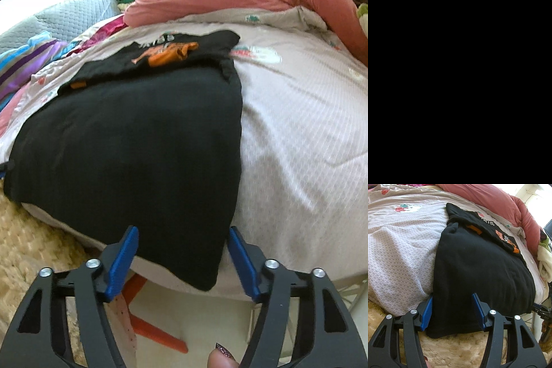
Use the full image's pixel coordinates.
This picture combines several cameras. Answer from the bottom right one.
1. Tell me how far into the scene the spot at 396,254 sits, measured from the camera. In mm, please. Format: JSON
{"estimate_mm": 85}
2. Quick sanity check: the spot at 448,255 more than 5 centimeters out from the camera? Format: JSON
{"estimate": true}
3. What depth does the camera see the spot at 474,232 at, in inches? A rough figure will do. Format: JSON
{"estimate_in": 9}
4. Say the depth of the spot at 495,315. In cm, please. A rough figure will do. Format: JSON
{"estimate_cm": 7}
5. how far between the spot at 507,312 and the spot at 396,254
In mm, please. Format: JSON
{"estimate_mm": 233}
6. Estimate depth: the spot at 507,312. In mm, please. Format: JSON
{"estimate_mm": 168}
